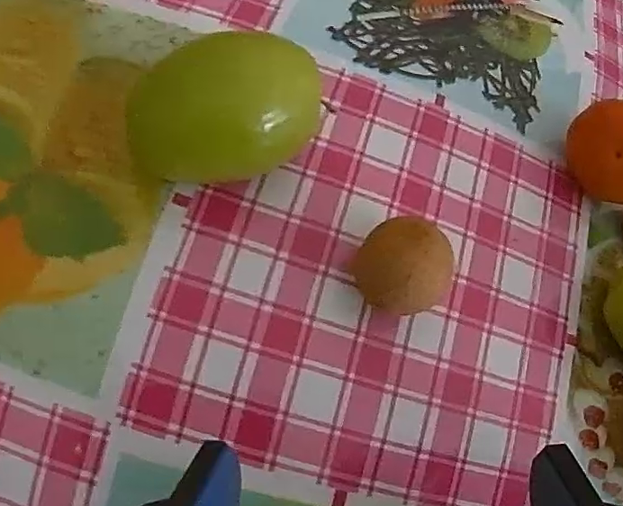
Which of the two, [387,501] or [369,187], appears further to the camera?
[369,187]

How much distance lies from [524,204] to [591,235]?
0.096 ft

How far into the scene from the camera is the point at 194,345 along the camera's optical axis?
13.7 cm

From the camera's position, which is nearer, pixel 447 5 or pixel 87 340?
pixel 87 340

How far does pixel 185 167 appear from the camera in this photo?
13.1cm

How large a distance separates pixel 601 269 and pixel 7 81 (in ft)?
0.671

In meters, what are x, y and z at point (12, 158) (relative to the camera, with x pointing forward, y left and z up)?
(0.141, 0.086, 0.028)

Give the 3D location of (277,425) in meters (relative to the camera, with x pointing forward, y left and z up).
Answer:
(0.135, 0.009, -0.043)

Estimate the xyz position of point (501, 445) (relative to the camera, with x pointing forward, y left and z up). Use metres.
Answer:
(0.145, -0.054, -0.055)

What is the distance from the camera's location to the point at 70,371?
0.128 meters

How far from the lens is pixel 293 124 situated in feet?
0.434

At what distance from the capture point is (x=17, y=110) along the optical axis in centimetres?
14.5

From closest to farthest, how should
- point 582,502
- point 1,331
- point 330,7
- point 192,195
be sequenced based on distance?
point 582,502 < point 1,331 < point 192,195 < point 330,7

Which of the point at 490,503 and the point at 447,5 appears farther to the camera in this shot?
the point at 447,5

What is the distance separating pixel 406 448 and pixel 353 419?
0.017 metres

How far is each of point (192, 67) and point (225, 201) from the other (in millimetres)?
40

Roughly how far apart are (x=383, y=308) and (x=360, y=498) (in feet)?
0.165

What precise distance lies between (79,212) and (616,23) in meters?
0.236

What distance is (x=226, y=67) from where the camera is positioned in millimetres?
125

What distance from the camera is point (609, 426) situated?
0.155 m

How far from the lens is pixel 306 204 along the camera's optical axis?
15.5 centimetres

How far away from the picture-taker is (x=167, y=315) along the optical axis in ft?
0.452

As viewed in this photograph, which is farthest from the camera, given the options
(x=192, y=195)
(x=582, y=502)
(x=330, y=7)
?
(x=330, y=7)
